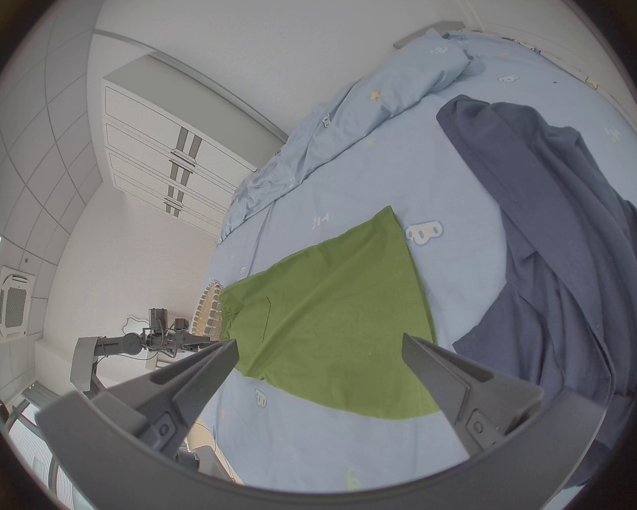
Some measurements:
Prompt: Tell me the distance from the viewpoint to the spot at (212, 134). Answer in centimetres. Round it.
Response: 98 centimetres

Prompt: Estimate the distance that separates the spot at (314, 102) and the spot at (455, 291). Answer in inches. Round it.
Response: 63 inches

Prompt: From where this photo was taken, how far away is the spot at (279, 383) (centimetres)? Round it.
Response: 24 centimetres

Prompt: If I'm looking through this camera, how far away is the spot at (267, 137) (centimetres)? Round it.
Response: 135 centimetres

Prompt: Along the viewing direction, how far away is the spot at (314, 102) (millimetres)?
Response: 1147 millimetres

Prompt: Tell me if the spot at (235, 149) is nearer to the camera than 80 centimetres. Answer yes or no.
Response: No

